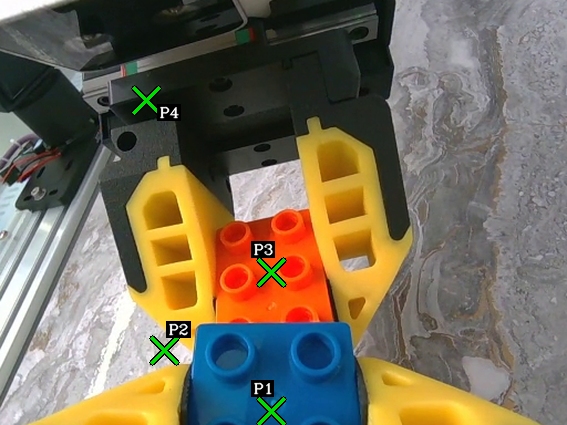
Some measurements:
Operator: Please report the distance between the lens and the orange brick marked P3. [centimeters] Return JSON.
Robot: {"result_cm": 12.2}
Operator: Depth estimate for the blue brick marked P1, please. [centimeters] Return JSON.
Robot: {"result_cm": 7.6}
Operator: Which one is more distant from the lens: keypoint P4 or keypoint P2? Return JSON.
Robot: {"result": "keypoint P2"}
